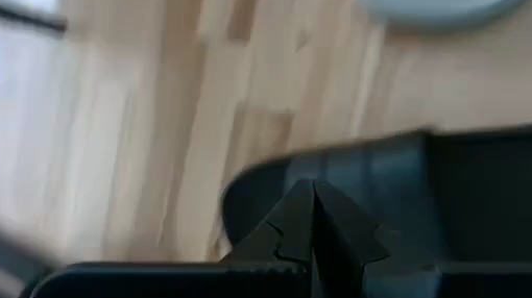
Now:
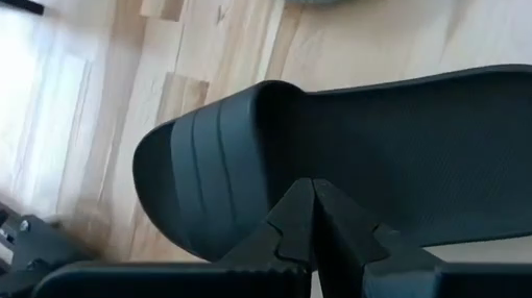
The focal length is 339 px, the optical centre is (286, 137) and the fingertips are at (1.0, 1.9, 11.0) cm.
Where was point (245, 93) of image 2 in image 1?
[398, 141]
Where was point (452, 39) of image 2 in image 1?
out of view
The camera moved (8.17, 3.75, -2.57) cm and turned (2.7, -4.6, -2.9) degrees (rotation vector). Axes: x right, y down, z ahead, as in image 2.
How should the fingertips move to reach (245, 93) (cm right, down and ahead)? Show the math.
In image 1: (398, 141)
Lens distortion: small
Corrected for the turn = (398, 141) rotated by (-2.7, 4.6, 2.9) degrees = (429, 164)
Disparity in x = 429 - 245 = 184 px
Pixels from centre = 429 - 286 = 143 px
Depth = (focal length * move right - pixels from centre * move ahead) / disparity = (339 * 8.17 - 143 * (-2.57)) / 184 = (2769.63 - (-367.51)) / 184 = 3137.14 / 184 = 17.0 cm
Right of the camera = (x - centre x) * depth / focal length = (245 - 286) * 17.0 / 339 = -2.1 cm
Down from the camera = (y - centre y) * depth / focal length = (93 - 137) * 17.0 / 339 = -2.2 cm
Offset = (right, down, depth) - fingertips = (-2.1, -2.2, 17.0) - (1.0, 1.9, 11.0) = (-3.1, -4.1, 6.0) cm
Between the fingers? no
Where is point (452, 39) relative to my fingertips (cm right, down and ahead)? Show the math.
In image 1: out of view, so can't triangulate
Estimated depth ~ 18.7 cm
Right of the camera ~ 9.3 cm
Down from the camera ~ -5.5 cm
Offset = (right, down, depth) - fingertips = (9.3, -5.5, 18.7) - (1.0, 1.9, 11.0) = (8.3, -7.4, 7.7) cm
Between the fingers? no
